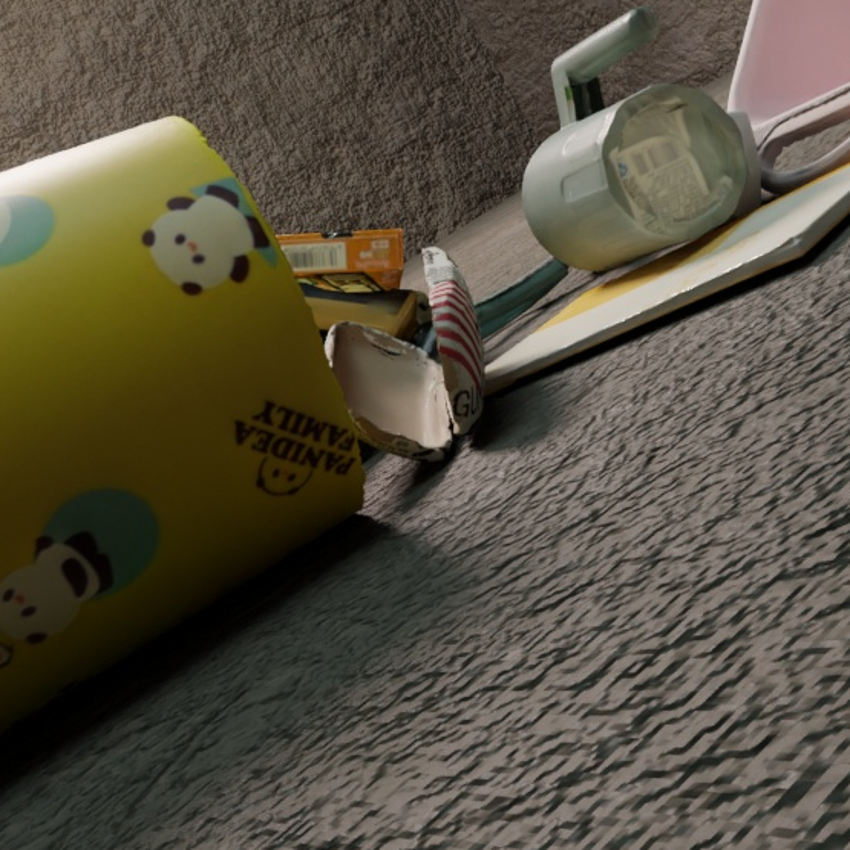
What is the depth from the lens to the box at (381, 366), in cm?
63.5
